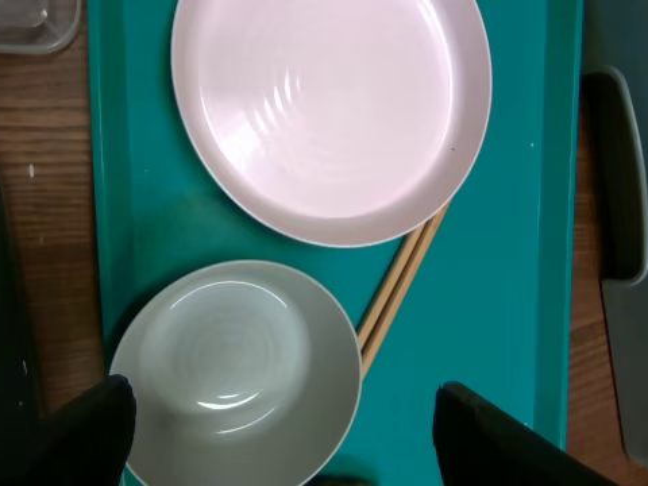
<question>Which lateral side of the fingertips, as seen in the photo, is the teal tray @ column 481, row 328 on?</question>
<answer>Right.</answer>
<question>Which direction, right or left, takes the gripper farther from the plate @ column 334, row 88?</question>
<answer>Left.</answer>
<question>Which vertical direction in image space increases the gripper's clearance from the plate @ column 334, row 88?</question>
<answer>Down.</answer>
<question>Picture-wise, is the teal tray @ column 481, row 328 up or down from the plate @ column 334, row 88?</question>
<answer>Down.</answer>
